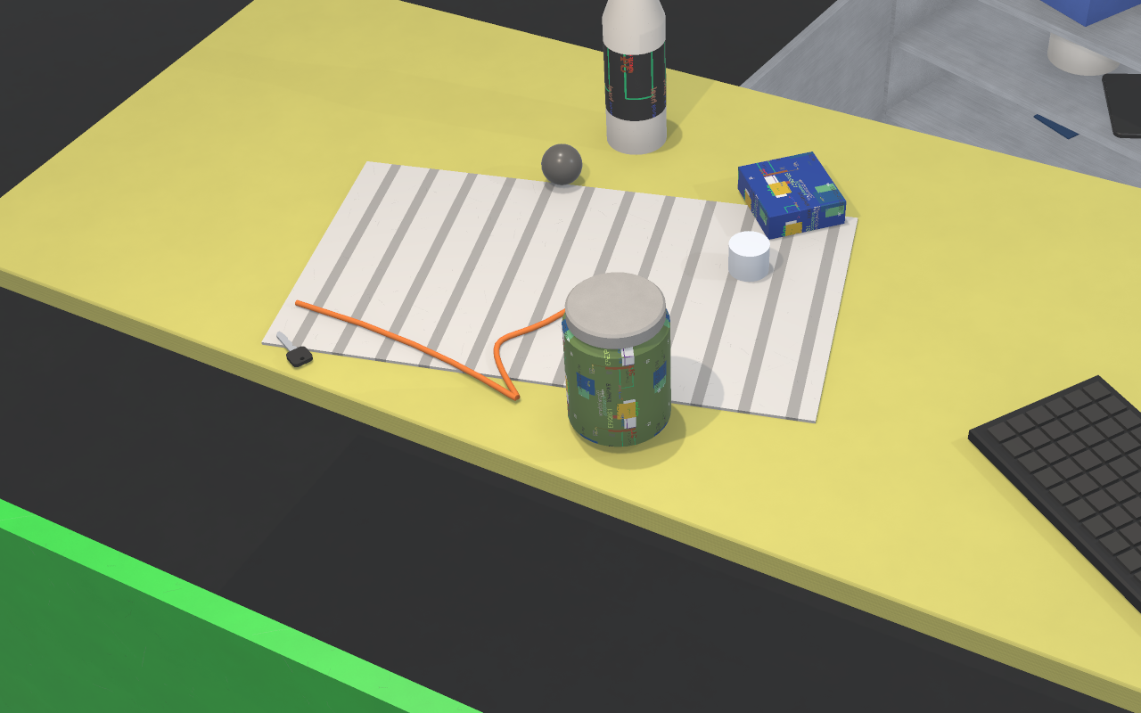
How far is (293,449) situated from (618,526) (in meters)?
0.555

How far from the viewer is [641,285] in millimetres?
1288

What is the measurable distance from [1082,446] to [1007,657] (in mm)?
198

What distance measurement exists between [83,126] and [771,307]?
91.18 inches

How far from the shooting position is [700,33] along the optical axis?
11.624ft

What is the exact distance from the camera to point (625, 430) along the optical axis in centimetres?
130.9

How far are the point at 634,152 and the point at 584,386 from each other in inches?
16.21

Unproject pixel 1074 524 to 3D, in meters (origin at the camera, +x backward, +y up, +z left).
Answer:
(-1.231, -0.126, -0.377)

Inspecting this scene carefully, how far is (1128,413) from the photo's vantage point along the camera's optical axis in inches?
51.60

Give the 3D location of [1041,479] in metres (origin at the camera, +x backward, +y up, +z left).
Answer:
(-1.263, -0.094, -0.362)

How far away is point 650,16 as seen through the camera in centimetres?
153.6

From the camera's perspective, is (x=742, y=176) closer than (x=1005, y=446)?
No

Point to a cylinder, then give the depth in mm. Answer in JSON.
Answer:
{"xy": [749, 256], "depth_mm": 1455}

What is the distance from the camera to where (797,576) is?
124.3 cm

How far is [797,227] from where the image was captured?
1516mm

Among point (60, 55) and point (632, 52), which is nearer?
point (632, 52)

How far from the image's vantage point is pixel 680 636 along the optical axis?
92.55 inches

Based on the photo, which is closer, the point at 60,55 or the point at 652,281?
the point at 652,281

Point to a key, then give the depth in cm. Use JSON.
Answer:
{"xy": [295, 352], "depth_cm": 142.8}
